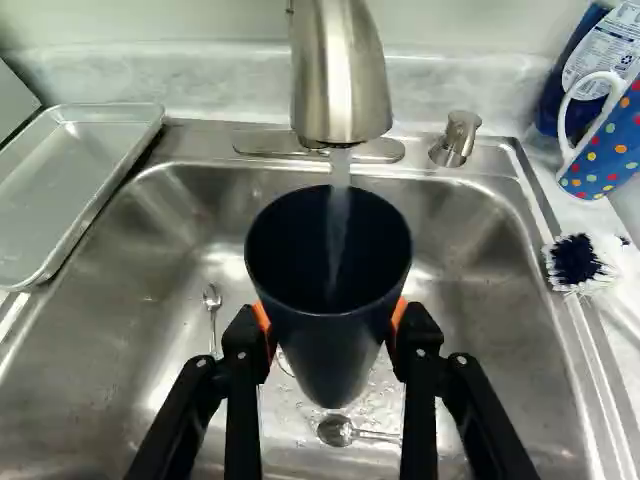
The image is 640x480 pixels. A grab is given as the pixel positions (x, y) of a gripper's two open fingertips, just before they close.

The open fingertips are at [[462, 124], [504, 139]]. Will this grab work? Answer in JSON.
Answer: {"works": false, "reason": "misses"}

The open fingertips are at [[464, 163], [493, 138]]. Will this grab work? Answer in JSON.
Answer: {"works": false, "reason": "slips"}

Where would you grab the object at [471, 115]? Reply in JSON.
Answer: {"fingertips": [[435, 130], [481, 147]]}

